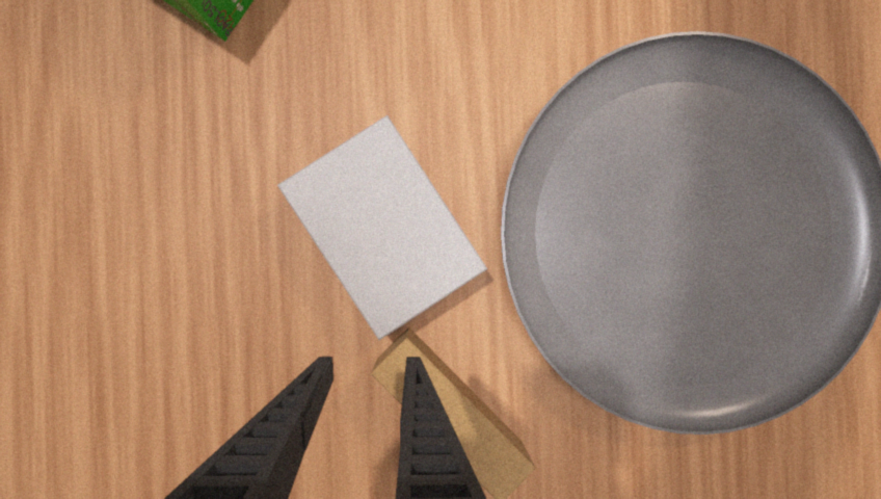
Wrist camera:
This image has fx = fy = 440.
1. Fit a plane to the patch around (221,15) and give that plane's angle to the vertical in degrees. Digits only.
0
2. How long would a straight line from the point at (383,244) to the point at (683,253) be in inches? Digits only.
6.2
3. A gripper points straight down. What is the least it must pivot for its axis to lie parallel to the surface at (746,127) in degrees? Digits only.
90
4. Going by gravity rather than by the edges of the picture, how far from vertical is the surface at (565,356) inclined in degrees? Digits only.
65
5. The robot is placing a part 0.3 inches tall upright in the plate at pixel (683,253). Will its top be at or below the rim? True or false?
True.
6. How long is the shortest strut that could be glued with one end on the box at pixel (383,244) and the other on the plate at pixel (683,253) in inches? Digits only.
0.4
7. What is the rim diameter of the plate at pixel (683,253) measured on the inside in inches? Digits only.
7.9
